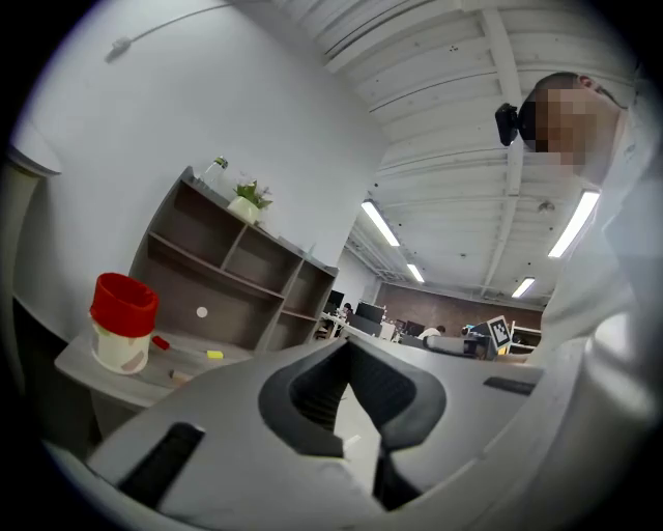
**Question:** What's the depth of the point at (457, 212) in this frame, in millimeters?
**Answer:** 1860 mm

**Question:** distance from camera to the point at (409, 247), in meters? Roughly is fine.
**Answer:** 3.34 m

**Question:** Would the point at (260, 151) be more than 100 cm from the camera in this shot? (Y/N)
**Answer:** N

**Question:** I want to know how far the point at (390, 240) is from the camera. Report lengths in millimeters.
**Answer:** 2599 mm

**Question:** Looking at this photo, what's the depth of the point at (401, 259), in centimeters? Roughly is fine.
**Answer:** 388 cm

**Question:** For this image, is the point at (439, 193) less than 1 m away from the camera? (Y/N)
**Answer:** N

